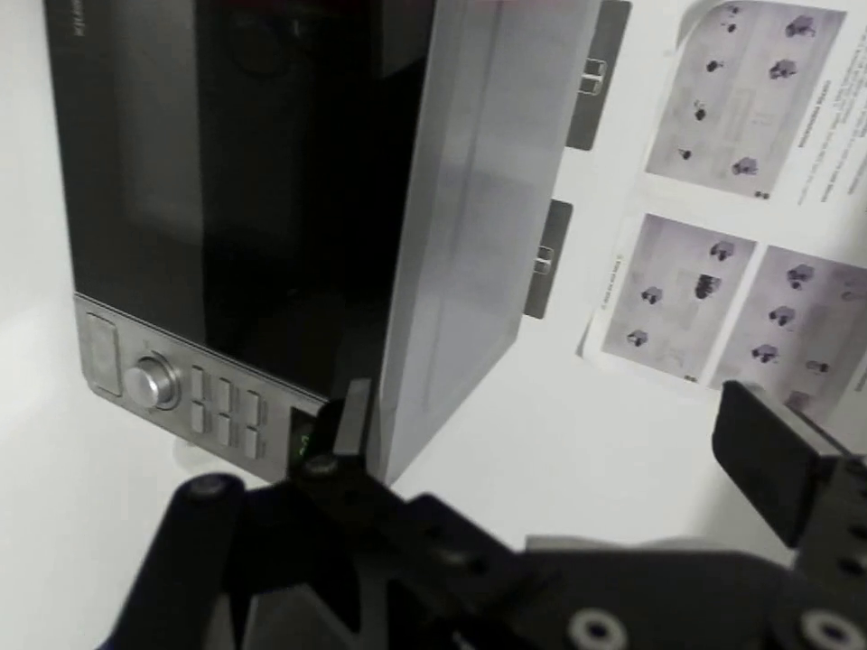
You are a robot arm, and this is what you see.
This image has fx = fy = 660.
If you covered the left half of this photo with your hand, would most of the round knob still be visible?
no
Tapping the round knob on its right edge sends it which way, away from the centre or toward the centre of the image?
away from the centre
